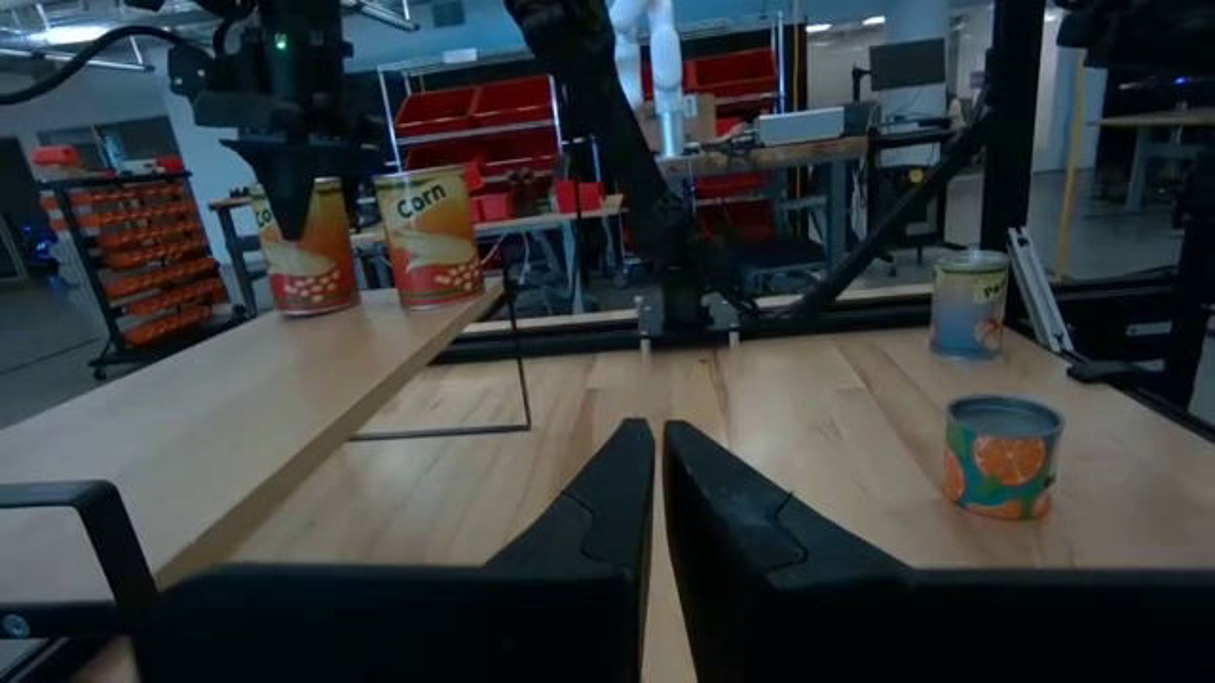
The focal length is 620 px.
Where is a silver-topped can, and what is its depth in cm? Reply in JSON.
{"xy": [972, 272], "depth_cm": 60.3}
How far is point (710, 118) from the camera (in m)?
2.82
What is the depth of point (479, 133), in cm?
376.9
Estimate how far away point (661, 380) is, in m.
0.67
